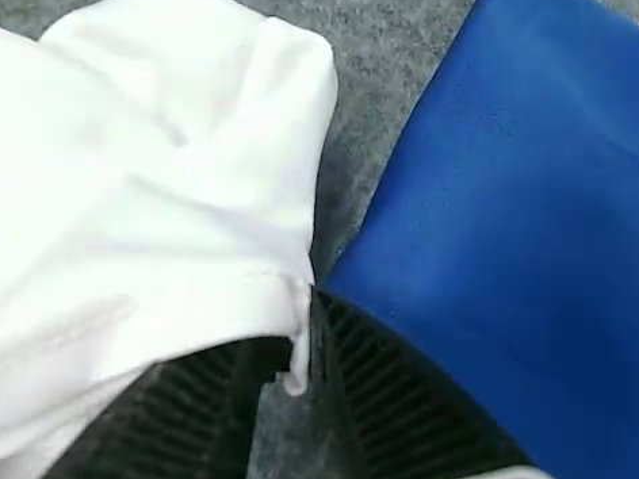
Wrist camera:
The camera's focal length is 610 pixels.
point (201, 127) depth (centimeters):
14
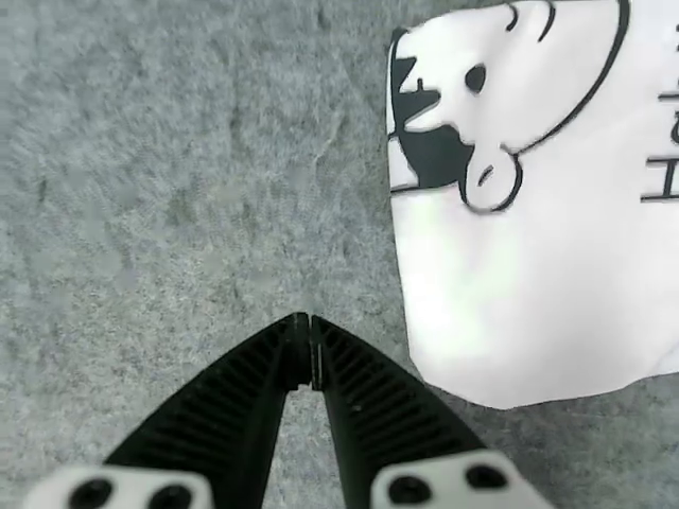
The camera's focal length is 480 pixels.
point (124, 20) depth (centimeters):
17
